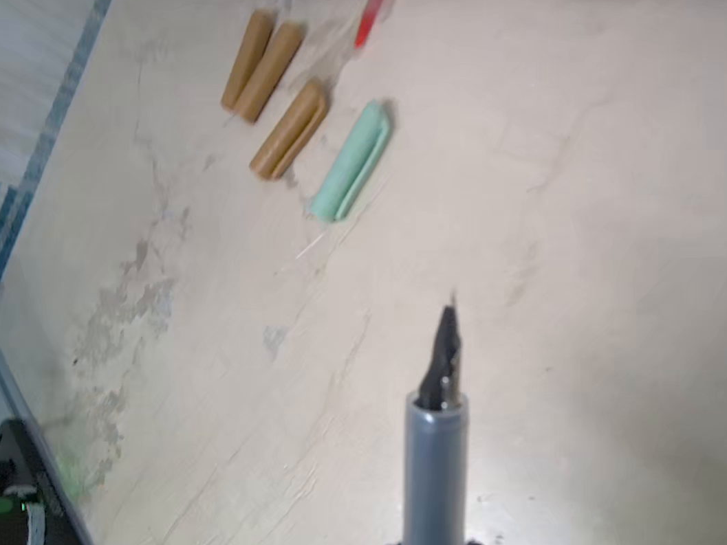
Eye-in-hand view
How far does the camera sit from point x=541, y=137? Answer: I'd say 7 in.
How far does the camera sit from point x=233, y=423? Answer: I'd say 10 in.
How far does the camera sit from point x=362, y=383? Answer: I'd say 8 in.
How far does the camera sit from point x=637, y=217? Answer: I'd say 6 in.
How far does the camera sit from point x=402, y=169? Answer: I'd say 9 in.
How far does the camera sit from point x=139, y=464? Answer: I'd say 12 in.
